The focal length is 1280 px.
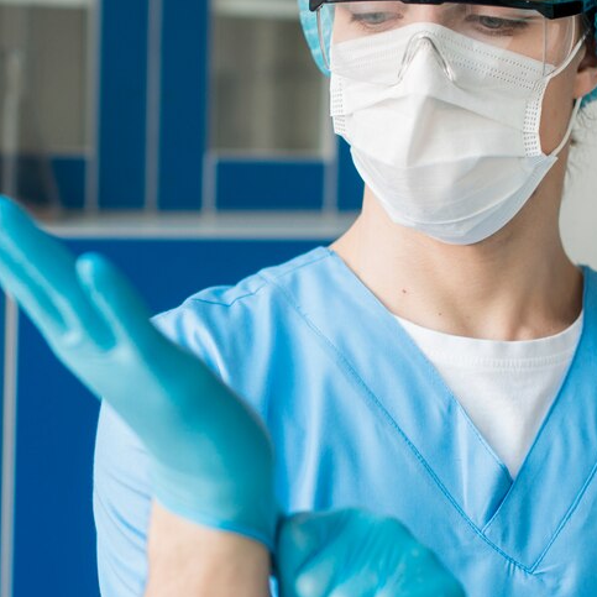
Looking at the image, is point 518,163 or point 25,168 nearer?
point 518,163

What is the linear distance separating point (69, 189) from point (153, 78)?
304 millimetres

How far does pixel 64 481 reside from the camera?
236 cm

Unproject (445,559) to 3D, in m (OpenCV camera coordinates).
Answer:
(0.13, 0.23, 1.12)

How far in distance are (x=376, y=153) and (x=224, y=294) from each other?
0.64ft

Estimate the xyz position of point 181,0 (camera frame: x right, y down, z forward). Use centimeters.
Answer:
(-25, -65, 276)

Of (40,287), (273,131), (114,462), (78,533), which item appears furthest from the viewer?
(273,131)

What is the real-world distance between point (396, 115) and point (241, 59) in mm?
1711

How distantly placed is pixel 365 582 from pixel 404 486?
1.21ft

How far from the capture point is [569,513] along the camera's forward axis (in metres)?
1.17

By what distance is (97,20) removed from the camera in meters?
2.72

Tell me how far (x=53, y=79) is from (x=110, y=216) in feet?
1.04

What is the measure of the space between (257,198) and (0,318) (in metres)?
0.78

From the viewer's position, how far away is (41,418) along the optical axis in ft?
7.69

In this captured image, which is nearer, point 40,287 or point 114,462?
point 40,287

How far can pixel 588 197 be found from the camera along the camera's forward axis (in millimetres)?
1675

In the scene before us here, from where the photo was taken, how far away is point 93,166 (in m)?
2.79

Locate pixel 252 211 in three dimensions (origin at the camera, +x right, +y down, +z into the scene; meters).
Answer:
(-0.10, -0.20, 2.89)

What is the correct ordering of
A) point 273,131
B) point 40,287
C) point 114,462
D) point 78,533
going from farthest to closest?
point 273,131 > point 78,533 > point 114,462 > point 40,287

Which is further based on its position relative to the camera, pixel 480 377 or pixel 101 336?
pixel 480 377

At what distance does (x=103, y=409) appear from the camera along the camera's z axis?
1111 mm

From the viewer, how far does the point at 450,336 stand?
1.21m

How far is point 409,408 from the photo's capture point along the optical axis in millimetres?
1170
